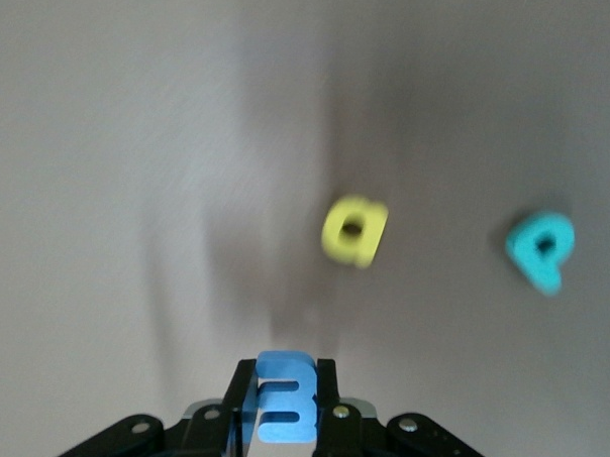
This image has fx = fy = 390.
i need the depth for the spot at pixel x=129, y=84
0.160 m
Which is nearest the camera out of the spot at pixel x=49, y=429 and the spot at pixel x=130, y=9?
The spot at pixel x=130, y=9
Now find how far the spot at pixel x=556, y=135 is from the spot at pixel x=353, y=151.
0.086 m
